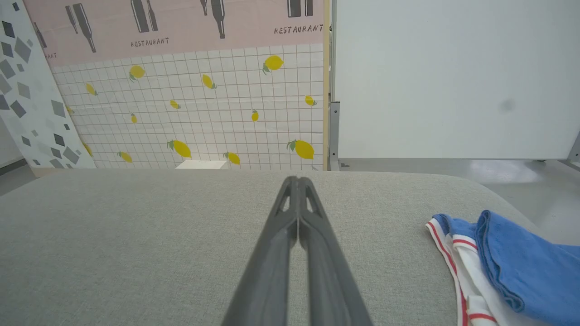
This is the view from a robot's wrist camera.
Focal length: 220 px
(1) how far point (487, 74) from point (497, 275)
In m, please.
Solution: I get 1.072 metres.
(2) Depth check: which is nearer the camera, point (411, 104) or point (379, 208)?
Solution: Point (379, 208) is closer to the camera.
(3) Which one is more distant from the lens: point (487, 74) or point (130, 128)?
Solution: That's point (130, 128).
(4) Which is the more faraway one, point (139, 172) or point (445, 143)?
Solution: Point (445, 143) sits farther back.
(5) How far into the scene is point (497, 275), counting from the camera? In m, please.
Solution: It's 0.207 metres away.
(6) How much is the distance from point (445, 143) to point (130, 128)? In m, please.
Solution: roughly 1.532 metres
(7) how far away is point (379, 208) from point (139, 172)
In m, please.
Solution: About 0.529 metres, straight-line.
